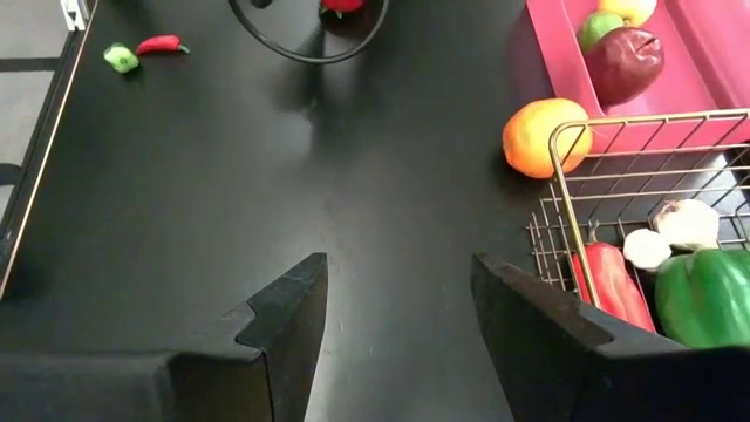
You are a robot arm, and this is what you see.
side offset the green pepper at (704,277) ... 23 cm to the right.
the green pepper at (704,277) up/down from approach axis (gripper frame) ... 9 cm down.
